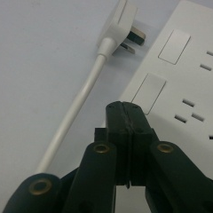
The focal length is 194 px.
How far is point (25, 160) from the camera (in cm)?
14.9
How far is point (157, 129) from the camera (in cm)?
12.4
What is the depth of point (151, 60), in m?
0.142
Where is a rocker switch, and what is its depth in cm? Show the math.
Position in the image: (147, 90)
Opposite edges: (138, 87), (157, 98)
Apparent size = sqrt((157 - 138)^2 + (98 - 87)^2) = 22 px
Actual size: about 1.5 cm
Distance from the camera = focal length * actual size / apparent size = 194 * 1.5 / 22 = 13.2 cm
